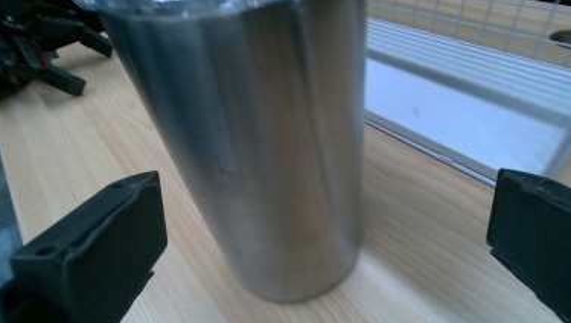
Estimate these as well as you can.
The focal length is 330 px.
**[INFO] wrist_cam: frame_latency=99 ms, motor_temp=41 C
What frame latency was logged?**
The logged frame latency was 99 ms.

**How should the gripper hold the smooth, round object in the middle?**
Firmly around its sides, kept upright

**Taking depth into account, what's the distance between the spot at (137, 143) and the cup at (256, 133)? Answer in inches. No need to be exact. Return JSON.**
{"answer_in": 9}

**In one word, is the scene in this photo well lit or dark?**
Lit

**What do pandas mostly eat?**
Bamboo

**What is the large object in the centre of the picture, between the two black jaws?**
A shiny metal cup or tumbler

